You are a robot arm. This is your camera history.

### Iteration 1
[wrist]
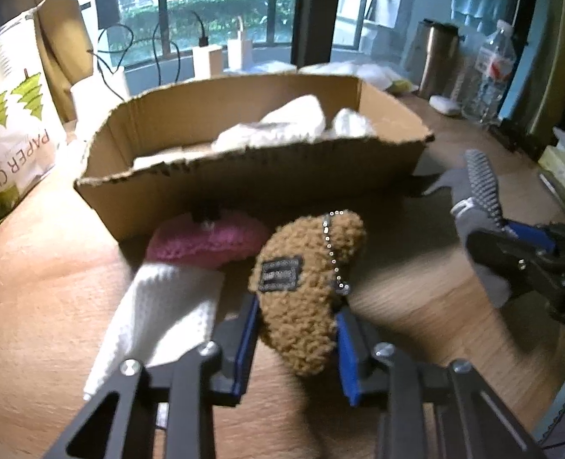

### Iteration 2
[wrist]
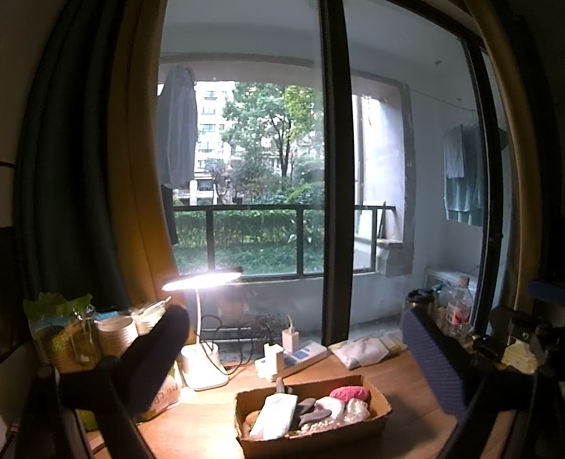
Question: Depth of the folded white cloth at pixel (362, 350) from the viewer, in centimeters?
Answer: Somewhere near 60.3 cm.

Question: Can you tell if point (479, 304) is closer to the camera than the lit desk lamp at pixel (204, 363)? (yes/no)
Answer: No

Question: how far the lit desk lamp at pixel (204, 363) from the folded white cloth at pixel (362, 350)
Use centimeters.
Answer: approx 39.5 cm

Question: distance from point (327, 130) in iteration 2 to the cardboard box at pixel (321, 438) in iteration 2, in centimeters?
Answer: It's about 76.0 cm.

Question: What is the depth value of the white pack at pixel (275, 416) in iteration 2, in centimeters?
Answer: Estimated at 34.5 cm.

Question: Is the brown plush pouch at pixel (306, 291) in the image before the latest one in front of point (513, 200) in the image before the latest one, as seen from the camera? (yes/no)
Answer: Yes

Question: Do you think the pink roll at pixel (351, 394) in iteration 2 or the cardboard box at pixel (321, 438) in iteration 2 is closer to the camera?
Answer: The cardboard box is nearer the lens.

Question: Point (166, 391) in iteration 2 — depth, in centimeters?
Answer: I'd estimate 40.2 cm.

